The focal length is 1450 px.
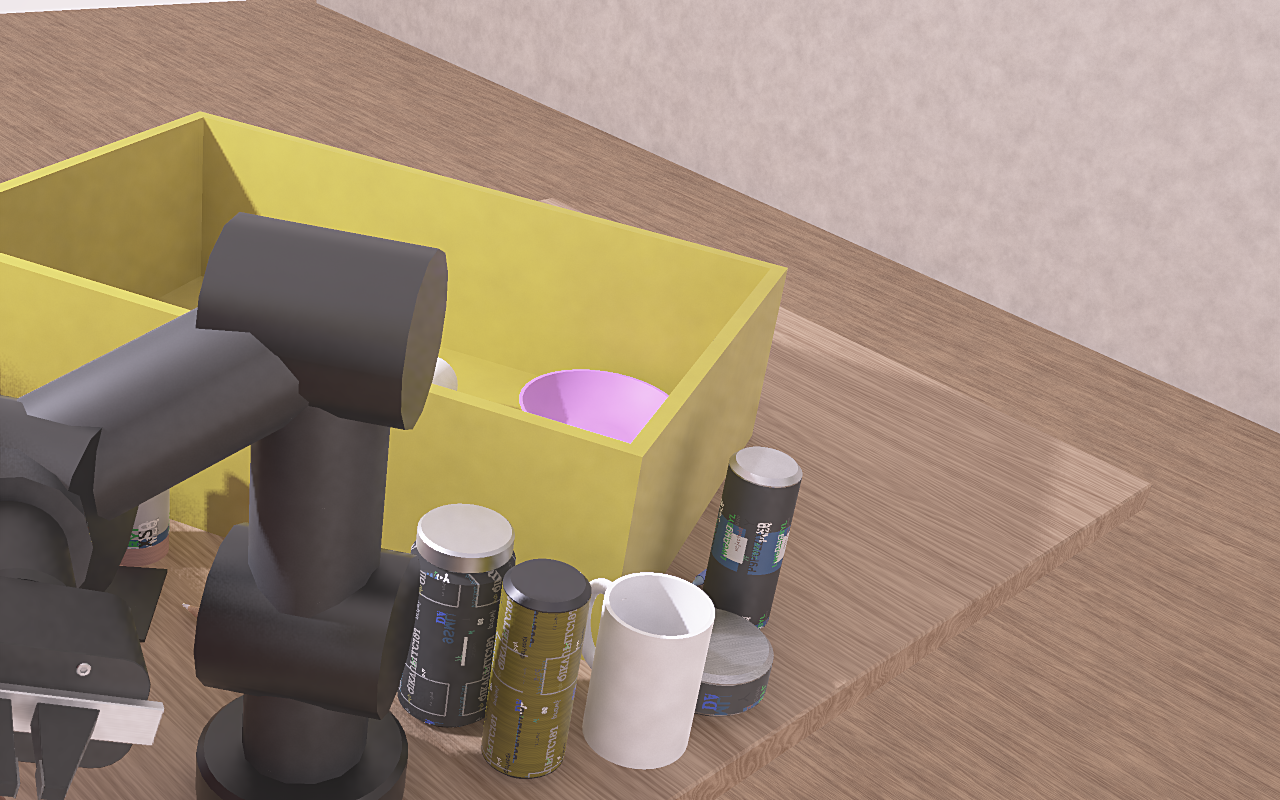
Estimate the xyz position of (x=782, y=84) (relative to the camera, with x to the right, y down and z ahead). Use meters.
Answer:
(0.445, -0.985, 4.528)

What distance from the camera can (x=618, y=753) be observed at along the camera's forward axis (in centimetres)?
92.1

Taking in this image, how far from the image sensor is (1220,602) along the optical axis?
289.6cm

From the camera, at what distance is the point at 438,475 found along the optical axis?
0.99 m

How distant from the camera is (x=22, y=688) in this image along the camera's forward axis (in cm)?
50.2

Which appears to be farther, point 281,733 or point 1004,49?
point 1004,49

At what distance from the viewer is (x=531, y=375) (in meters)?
1.39

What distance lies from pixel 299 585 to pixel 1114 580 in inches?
96.30

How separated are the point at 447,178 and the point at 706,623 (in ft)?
2.01

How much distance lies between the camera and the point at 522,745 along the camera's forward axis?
0.88 meters

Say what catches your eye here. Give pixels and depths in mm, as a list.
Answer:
- mug (645, 668): 889 mm

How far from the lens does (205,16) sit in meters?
5.68

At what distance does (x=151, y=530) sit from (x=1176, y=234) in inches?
128.81

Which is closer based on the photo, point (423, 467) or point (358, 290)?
point (358, 290)

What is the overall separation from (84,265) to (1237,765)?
2.02 meters

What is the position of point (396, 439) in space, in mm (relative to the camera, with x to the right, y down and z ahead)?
(-167, 27, 994)

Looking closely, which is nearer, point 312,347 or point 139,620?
point 312,347

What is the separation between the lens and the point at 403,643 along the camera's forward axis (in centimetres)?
82.6
